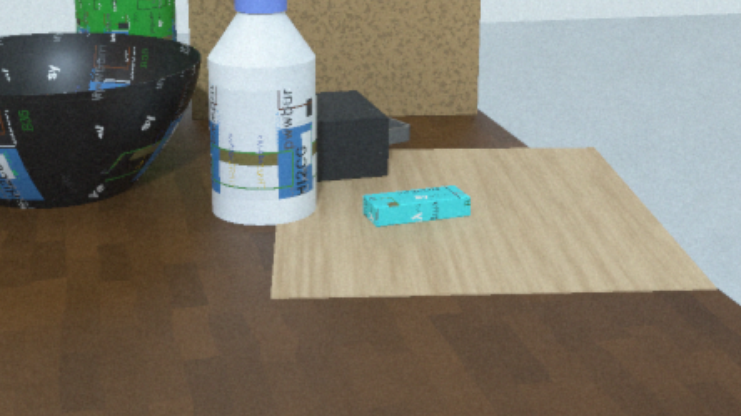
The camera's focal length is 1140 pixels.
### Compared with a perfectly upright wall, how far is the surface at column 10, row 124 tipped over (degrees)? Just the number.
18

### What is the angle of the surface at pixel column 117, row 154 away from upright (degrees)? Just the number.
32

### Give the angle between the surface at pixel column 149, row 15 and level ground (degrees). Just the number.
90

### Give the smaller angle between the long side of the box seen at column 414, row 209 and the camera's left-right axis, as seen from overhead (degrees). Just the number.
19

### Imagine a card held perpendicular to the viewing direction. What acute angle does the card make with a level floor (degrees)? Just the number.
71

